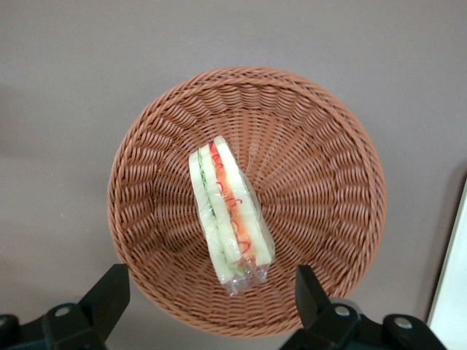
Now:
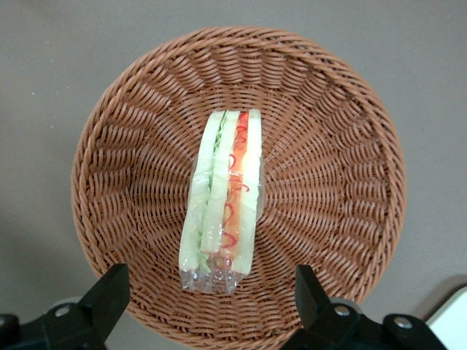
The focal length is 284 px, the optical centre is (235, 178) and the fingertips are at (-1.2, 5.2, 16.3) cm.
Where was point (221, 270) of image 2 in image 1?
[249, 269]
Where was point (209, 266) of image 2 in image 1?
[240, 271]
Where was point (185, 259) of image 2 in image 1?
[222, 275]
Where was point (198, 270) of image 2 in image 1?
[234, 277]
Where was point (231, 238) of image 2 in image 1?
[245, 243]
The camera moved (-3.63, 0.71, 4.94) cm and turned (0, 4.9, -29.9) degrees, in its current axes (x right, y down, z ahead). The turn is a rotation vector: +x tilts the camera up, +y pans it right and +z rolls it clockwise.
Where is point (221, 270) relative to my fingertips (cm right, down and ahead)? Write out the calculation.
Same point in image 1: (249, 269)
Lens distortion: small
Without the rotation = (249, 269) rotated by (0, -4.9, 29.9) degrees = (178, 258)
Disparity in x = 178 - 221 = -43 px
Pixels from centre = 178 - 235 = -57 px
Depth = (focal length × move right - pixels from centre × move ahead) / disparity = (284 × (-3.63) - (-57) × 4.94) / (-43) = (-1030.92 - (-281.58)) / (-43) = -749.34 / (-43) = 17.4 cm
Right of the camera = (x - centre x) × depth / focal length = (221 - 235) × 17.4 / 284 = -0.9 cm
Down from the camera = (y - centre y) × depth / focal length = (270 - 178) × 17.4 / 284 = 5.6 cm
Offset = (right, down, depth) - fingertips = (-0.9, 5.6, 17.4) - (-1.2, 5.2, 16.3) = (0.3, 0.4, 1.1) cm
Between the fingers? maybe
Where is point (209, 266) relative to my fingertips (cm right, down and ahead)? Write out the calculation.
Same point in image 1: (240, 271)
Lens distortion: small
Without the rotation = (240, 271) rotated by (0, -4.9, 29.9) degrees = (169, 256)
Disparity in x = 169 - 209 = -40 px
Pixels from centre = 169 - 235 = -66 px
Depth = (focal length × move right - pixels from centre × move ahead) / disparity = (284 × (-3.63) - (-66) × 4.94) / (-40) = (-1030.92 - (-326.04)) / (-40) = -704.88 / (-40) = 17.6 cm
Right of the camera = (x - centre x) × depth / focal length = (209 - 235) × 17.6 / 284 = -1.6 cm
Down from the camera = (y - centre y) × depth / focal length = (266 - 178) × 17.6 / 284 = 5.5 cm
Offset = (right, down, depth) - fingertips = (-1.6, 5.5, 17.6) - (-1.2, 5.2, 16.3) = (-0.4, 0.3, 1.3) cm
Between the fingers? maybe
